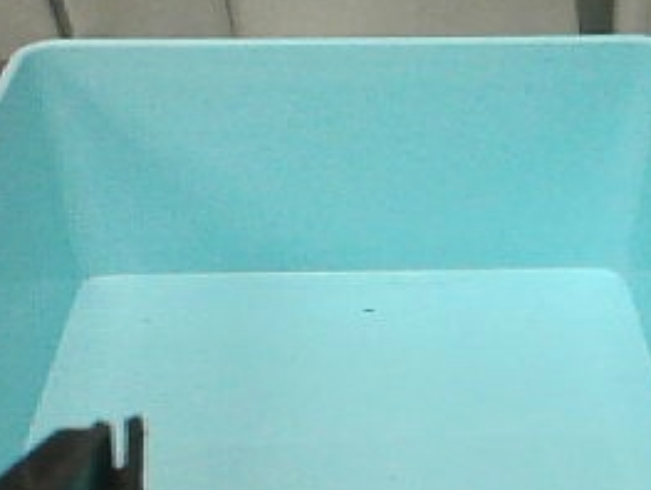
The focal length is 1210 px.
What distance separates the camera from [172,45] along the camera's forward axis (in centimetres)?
43.9

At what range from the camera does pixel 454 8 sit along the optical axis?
632mm

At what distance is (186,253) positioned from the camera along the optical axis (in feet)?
1.596

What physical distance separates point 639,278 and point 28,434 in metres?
0.227

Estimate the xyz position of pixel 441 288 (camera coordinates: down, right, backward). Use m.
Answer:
(0.017, 0.046, -0.478)

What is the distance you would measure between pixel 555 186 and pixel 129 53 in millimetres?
168

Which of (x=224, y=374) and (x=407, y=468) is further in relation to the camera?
(x=224, y=374)

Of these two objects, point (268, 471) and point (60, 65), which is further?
point (60, 65)

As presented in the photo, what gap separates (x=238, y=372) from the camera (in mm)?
442

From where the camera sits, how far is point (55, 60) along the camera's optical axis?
0.442 meters

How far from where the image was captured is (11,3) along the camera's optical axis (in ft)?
2.112

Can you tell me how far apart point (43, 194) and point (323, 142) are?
0.103m

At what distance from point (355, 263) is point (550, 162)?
8.9 cm

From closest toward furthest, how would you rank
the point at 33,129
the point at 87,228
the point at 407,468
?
1. the point at 407,468
2. the point at 33,129
3. the point at 87,228

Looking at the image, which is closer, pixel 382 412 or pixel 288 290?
pixel 382 412

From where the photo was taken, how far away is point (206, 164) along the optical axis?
464 millimetres

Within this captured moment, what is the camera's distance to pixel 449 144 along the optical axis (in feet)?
1.497

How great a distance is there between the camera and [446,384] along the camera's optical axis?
1.418 feet

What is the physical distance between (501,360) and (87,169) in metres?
0.171

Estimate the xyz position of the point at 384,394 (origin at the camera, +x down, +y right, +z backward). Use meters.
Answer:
(0.053, 0.021, -0.429)

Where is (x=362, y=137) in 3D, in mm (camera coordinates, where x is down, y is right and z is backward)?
(-41, 14, -455)

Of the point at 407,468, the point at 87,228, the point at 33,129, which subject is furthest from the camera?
the point at 87,228

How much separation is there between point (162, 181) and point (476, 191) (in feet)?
0.396
